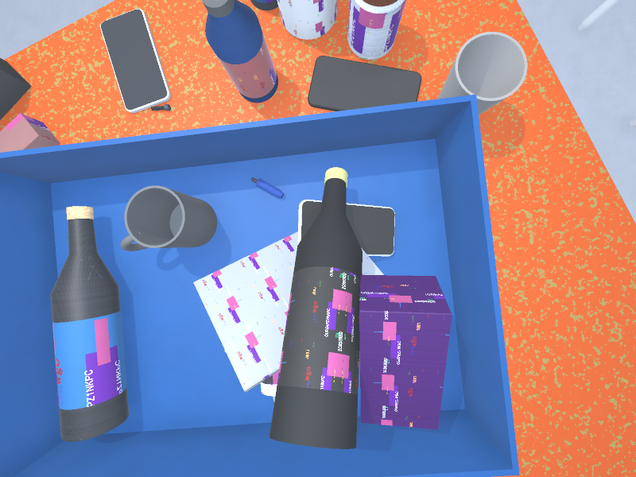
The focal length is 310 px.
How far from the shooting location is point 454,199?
0.399 m

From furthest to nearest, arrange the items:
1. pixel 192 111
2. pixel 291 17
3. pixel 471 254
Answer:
1. pixel 192 111
2. pixel 291 17
3. pixel 471 254

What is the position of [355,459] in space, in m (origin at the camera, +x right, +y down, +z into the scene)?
(0.044, 0.255, 0.356)

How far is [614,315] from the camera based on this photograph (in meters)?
0.430

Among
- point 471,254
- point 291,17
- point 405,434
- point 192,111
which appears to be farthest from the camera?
point 192,111

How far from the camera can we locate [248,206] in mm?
459

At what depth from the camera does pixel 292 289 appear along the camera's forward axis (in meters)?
0.319

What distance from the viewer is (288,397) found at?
25.9 centimetres

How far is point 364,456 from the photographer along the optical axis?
1.178 ft

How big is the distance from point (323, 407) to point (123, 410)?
0.342m

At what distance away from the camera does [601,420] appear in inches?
16.84

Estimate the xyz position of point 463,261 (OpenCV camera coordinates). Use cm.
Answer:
(18.4, 3.0, 39.1)

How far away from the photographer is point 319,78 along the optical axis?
0.452 metres

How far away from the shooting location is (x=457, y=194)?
0.388 metres

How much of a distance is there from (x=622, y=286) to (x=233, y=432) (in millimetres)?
581

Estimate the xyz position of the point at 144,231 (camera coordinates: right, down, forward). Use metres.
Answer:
(-0.221, -0.009, 0.392)

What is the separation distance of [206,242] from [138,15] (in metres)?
0.362

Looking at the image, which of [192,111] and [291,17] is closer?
[291,17]

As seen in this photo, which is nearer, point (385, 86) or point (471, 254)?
point (471, 254)

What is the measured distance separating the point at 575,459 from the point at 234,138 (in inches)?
24.80

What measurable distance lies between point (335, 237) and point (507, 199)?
0.284 meters

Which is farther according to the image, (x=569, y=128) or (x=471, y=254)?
(x=569, y=128)

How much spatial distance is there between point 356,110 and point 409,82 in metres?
0.165
